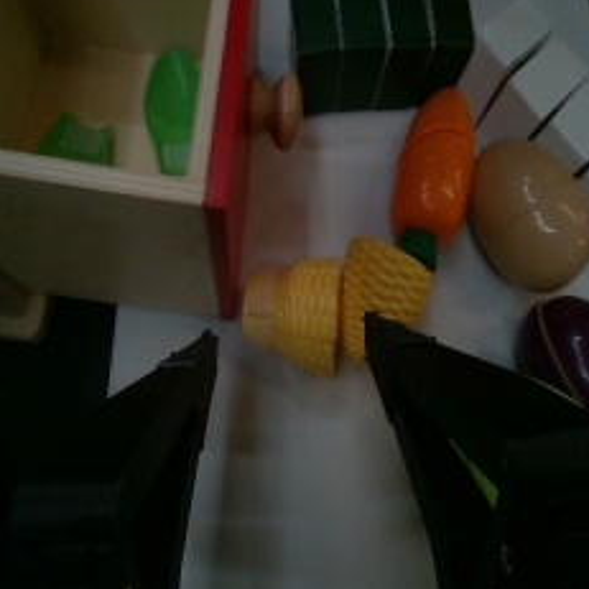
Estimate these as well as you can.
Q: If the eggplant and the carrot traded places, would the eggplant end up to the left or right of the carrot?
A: left
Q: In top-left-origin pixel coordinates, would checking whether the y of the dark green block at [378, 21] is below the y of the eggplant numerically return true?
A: yes
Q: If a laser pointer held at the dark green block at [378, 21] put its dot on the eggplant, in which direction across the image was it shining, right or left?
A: right
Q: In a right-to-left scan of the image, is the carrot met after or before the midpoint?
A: before
